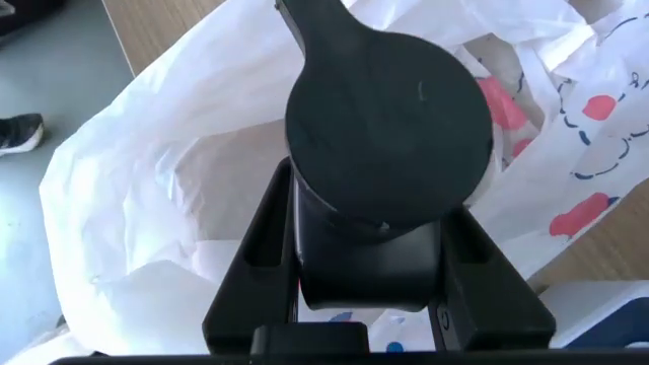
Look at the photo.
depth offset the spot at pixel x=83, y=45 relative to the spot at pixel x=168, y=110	113.0 centimeters
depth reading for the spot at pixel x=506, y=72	20.5 centimeters
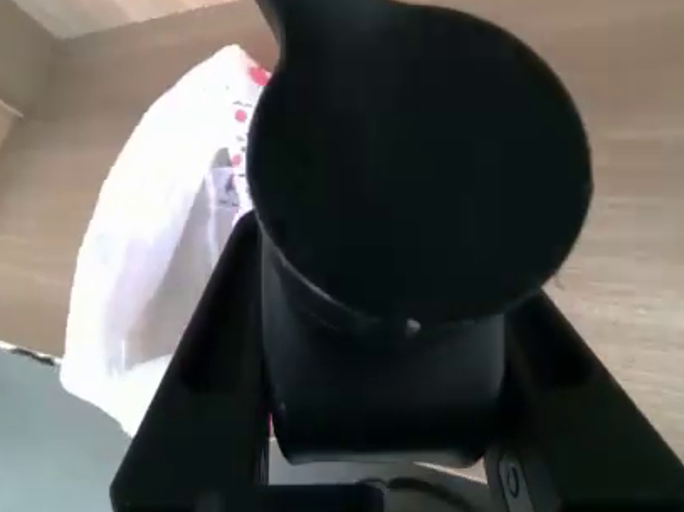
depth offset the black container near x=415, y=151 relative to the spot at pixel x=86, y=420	-145.5 centimeters
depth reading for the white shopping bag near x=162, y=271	55.2 centimeters
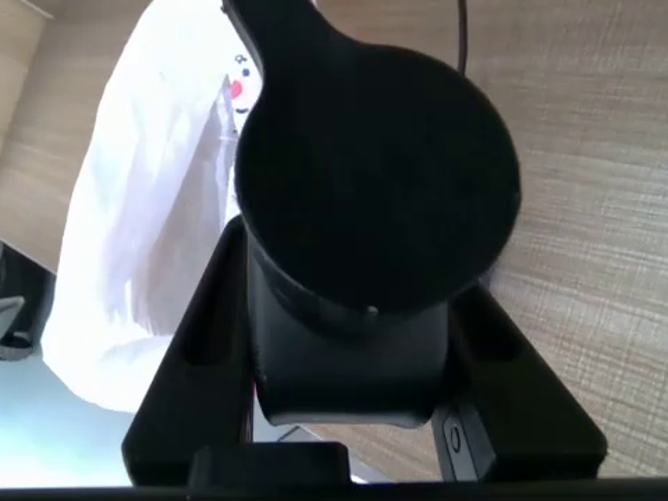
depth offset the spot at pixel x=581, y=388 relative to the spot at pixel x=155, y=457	17.5 centimeters
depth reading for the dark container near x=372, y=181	5.8 centimeters
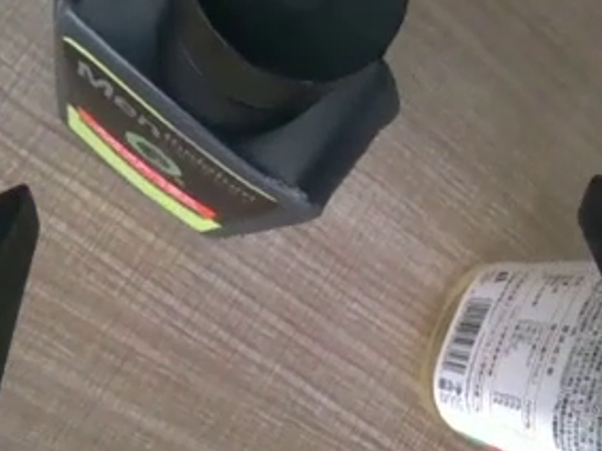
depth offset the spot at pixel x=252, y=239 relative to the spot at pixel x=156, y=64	9.4 centimeters
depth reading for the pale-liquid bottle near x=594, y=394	16.7 centimeters
